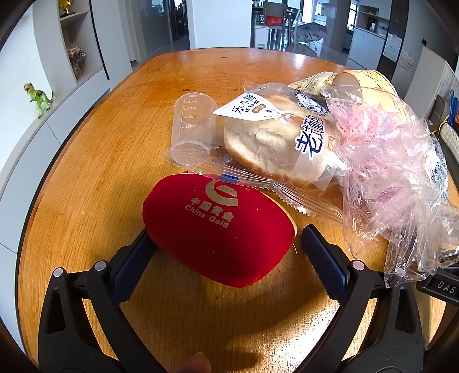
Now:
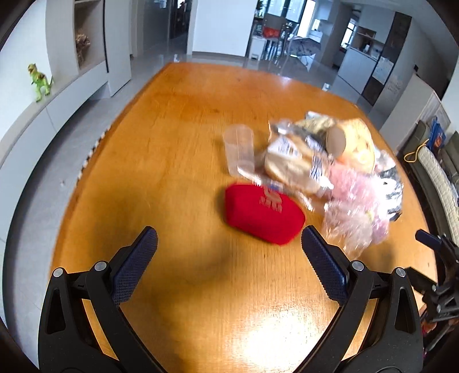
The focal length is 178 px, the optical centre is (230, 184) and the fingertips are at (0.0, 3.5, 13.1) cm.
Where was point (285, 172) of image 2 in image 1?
[255, 148]
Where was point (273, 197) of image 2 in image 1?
[221, 196]
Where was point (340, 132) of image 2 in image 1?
[351, 78]
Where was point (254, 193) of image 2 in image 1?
[185, 190]
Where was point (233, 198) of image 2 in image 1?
[150, 202]
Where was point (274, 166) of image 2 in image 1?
[237, 141]
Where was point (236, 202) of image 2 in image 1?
[152, 208]
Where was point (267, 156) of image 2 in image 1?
[225, 125]
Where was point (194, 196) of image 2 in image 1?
[128, 198]
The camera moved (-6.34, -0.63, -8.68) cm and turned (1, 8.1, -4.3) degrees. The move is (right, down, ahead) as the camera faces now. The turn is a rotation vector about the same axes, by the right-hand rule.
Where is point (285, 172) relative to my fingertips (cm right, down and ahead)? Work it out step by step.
Same point in image 1: (255, 148)
Lens distortion: small
Corrected for the turn = (255, 148) rotated by (-1, -8.1, 4.3) degrees = (232, 153)
Parallax in x = 232 - 285 = -53 px
Pixels from centre = 232 - 230 = 2 px
Depth = (focal length · move right - pixels from centre · move ahead) / parallax = (178 · (-6.34) - 2 · (-8.68)) / (-53) = (-1128.52 - (-17.36)) / (-53) = -1111.16 / (-53) = 21.0 cm
Right of the camera ≈ 6.7 cm
Down from the camera ≈ -1.5 cm
Offset = (right, down, depth) - fingertips = (6.7, -1.5, 21.0) - (0.0, 3.5, 13.1) = (6.7, -5.0, 7.9) cm
Would closing now pinch that exact spot? no
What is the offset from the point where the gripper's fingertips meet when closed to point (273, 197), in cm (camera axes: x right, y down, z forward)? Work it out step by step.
Same point in image 1: (221, 196)
Lens distortion: small
Corrected for the turn = (221, 196) rotated by (-1, -8.1, 4.3) degrees = (194, 198)
Parallax in x = 194 - 273 = -79 px
Pixels from centre = 194 - 230 = -36 px
Depth = (focal length · move right - pixels from centre · move ahead) / parallax = (178 · (-6.34) - (-36) · (-8.68)) / (-79) = (-1128.52 - 312.48) / (-79) = -1441 / (-79) = 18.2 cm
Right of the camera = (x - centre x) · depth / focal length = (273 - 230) · 18.2 / 178 = 4.4 cm
Down from the camera = (y - centre y) · depth / focal length = (197 - 184) · 18.2 / 178 = 1.3 cm
Offset = (right, down, depth) - fingertips = (4.4, 1.3, 18.2) - (0.0, 3.5, 13.1) = (4.4, -2.2, 5.1) cm
Would closing now pinch that exact spot? no
